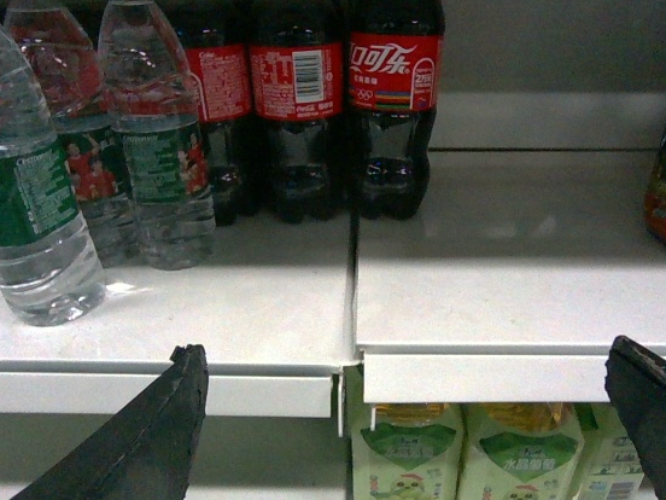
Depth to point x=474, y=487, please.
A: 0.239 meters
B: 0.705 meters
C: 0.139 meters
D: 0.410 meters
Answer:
D
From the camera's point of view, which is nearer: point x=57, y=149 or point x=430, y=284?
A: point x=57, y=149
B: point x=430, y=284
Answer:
A
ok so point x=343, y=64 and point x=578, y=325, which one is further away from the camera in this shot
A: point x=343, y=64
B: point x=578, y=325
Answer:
A
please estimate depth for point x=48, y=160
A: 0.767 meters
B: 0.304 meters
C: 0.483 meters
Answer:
B
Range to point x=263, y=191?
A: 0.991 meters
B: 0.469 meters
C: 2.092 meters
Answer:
B
